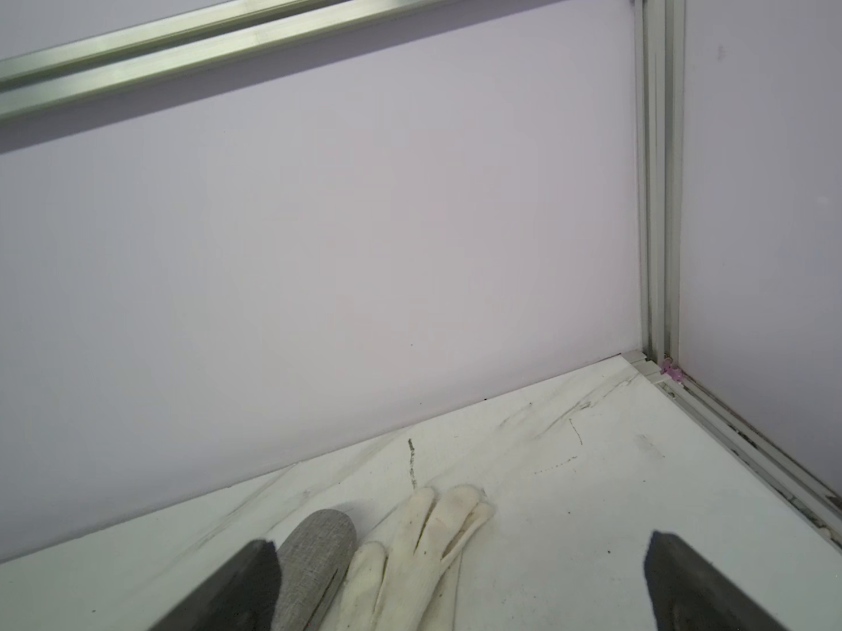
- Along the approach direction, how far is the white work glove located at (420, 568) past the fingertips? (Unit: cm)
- about 12.3 cm
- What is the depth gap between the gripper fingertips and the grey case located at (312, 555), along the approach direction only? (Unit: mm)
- about 137 mm
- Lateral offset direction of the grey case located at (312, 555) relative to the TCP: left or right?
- left
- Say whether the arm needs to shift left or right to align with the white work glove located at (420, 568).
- left
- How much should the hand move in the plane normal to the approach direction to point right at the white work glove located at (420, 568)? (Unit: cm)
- 2.6 cm to the left, 18.9 cm down
